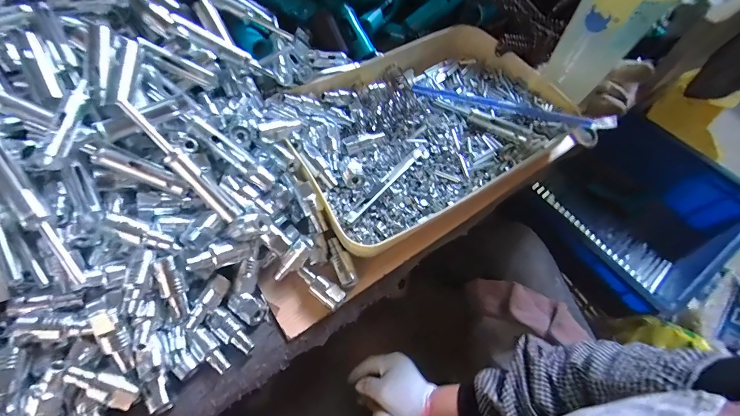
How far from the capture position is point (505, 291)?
1.596ft

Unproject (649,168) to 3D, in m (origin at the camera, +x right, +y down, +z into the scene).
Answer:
(0.582, -0.082, 0.704)

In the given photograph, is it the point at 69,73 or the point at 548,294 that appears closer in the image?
the point at 69,73

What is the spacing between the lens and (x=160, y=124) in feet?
1.09

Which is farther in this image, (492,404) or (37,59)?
(492,404)

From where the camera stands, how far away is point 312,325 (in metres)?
0.32

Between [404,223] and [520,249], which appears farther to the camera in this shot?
[520,249]

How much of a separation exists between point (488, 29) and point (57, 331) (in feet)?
1.86

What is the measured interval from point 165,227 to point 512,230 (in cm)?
45.4

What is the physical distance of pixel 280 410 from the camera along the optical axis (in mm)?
698

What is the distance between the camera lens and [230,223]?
0.30 metres

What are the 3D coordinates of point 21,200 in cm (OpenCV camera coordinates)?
(-25.7, -0.5, 25.0)

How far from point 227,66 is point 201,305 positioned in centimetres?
25.4

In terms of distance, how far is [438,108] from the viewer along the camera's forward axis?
1.449 feet

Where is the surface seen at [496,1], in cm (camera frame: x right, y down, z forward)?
(16.5, -26.9, 44.2)

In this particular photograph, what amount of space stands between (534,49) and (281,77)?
32.4 centimetres

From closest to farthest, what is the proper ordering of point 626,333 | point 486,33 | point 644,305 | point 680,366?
point 680,366, point 486,33, point 644,305, point 626,333

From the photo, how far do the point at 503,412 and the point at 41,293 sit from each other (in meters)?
0.45

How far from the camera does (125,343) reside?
0.872 ft

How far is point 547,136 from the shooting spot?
398mm

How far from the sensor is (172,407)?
28.4cm

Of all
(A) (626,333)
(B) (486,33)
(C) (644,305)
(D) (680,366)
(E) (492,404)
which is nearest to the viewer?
(D) (680,366)

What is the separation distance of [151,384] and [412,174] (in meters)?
0.30
